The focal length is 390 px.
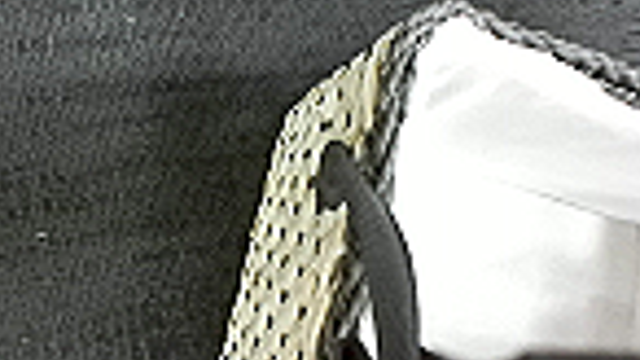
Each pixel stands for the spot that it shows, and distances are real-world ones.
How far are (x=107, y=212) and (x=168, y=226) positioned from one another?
4.2 cm

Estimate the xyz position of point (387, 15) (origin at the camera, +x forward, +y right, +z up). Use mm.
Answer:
(359, 60, 148)

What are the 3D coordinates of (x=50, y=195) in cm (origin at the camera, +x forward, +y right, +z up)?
(25.5, -18.3, -1.0)

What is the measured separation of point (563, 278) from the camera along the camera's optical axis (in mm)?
368

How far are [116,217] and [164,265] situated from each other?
0.048 m

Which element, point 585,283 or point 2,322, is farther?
point 585,283

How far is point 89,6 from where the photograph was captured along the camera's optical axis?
0.273 meters

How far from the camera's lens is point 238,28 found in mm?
310

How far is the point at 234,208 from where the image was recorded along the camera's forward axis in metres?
0.298

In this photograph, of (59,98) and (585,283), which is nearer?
(59,98)

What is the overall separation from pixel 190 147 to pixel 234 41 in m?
0.091

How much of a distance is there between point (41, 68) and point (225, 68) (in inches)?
4.97

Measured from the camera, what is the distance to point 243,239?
0.298 m

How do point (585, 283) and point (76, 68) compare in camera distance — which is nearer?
point (76, 68)

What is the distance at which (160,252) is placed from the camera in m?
0.276

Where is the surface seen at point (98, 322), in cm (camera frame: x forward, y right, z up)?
(25.9, -15.2, -9.8)

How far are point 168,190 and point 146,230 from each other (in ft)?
0.105

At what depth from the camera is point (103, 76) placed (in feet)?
0.895

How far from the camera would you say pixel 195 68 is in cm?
29.6

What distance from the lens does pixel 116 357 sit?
0.262m

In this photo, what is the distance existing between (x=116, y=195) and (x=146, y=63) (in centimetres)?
9.9
